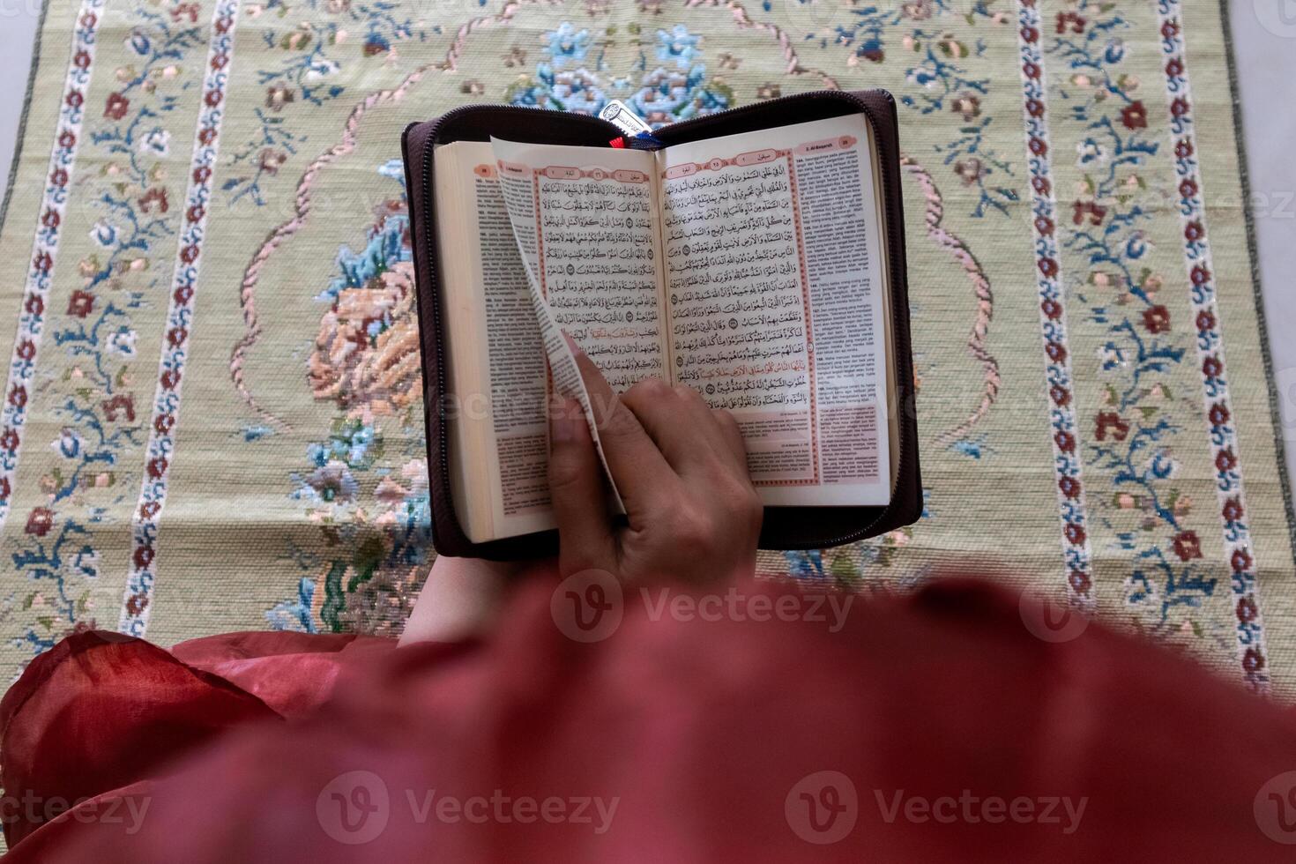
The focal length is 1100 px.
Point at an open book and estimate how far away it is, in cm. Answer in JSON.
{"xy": [670, 303], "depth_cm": 50.4}
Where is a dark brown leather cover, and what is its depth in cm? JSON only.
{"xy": [678, 132], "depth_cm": 50.2}
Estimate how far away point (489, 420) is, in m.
0.463
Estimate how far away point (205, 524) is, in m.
0.633
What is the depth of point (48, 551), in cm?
63.0
